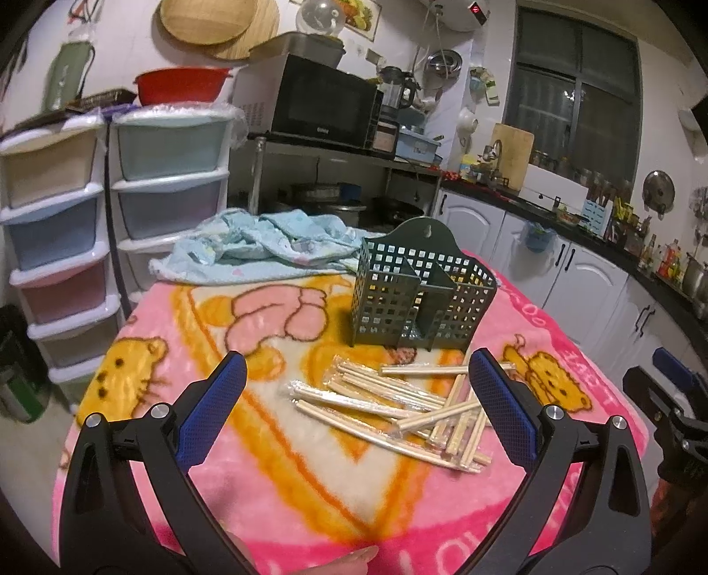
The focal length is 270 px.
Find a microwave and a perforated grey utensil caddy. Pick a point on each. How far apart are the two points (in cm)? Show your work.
Microwave: at (286, 94), depth ≈ 61.6 cm
Perforated grey utensil caddy: at (394, 288), depth ≈ 30.7 cm
Gap in the image plane ≈ 57.9 cm
Depth gap = 61.6 − 30.7 = 30.9 cm
Total distance = √(gap in the image plane² + depth gap²) = √(57.9² + 30.9²) = 65.6 cm
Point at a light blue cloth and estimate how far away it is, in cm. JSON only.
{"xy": [234, 246], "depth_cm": 43.2}
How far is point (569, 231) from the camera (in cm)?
106.6
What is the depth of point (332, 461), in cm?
19.6
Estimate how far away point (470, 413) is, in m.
0.25
